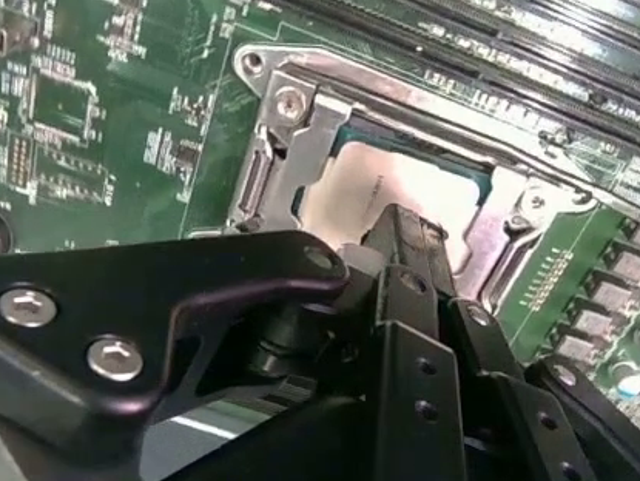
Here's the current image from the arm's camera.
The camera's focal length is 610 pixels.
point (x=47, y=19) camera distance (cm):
16.1
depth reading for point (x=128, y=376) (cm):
6.9
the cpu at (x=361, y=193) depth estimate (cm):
16.5
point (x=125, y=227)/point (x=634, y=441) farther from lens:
point (x=125, y=227)
